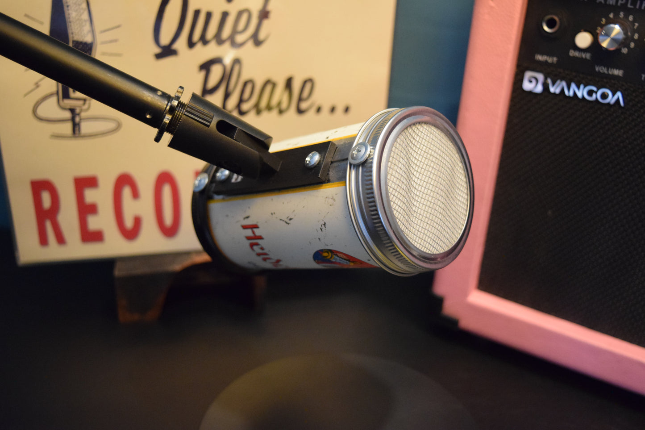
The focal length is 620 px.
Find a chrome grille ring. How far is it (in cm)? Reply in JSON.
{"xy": [411, 190], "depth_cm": 28.4}
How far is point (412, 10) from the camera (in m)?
0.423
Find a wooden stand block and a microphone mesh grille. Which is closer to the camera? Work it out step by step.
Wooden stand block: pixel (164, 272), depth ≈ 39.4 cm
Microphone mesh grille: pixel (427, 187), depth ≈ 29.1 cm
Depths: 29.1 < 39.4
Closer to the camera: microphone mesh grille
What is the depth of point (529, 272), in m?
0.365
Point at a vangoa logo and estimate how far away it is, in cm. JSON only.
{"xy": [569, 88], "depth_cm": 32.9}
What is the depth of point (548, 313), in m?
0.365
